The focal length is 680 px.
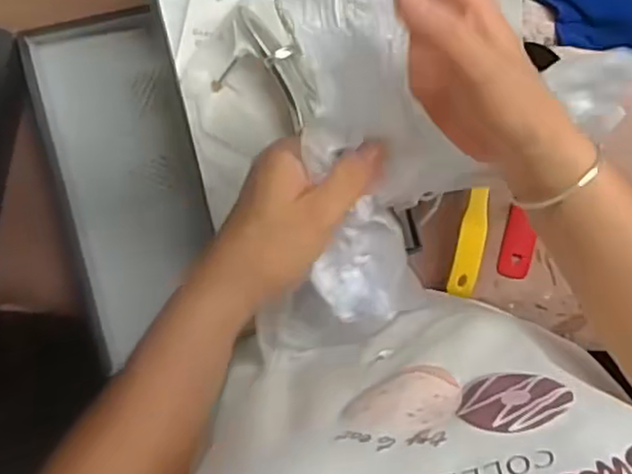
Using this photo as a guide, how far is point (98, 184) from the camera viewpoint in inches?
24.93

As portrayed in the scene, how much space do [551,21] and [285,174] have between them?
1.314 feet

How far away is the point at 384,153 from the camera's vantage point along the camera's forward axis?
0.388 metres

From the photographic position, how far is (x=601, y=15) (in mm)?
609

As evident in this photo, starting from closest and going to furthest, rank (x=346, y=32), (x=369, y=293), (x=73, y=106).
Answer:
(x=346, y=32) < (x=369, y=293) < (x=73, y=106)

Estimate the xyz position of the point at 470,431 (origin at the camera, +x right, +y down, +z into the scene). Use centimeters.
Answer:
(6.9, 8.4, 30.5)

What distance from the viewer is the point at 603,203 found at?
34.8 cm

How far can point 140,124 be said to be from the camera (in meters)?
0.634

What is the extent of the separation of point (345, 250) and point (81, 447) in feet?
0.549

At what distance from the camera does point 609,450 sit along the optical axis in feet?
0.902

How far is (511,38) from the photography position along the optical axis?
32.1cm

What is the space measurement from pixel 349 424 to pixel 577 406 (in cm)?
10.4

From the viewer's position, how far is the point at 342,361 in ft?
1.417

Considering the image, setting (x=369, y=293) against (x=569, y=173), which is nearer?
(x=569, y=173)

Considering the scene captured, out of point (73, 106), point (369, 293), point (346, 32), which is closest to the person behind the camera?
point (346, 32)

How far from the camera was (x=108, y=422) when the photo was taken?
1.257 ft

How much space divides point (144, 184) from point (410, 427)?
396 mm

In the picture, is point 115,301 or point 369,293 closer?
point 369,293

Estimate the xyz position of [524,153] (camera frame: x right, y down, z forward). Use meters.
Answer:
(0.109, -0.044, 0.341)

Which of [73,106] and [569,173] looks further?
[73,106]

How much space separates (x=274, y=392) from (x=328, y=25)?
0.214 meters

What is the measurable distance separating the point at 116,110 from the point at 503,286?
0.395 metres

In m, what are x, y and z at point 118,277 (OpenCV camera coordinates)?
(-0.166, 0.031, 0.637)
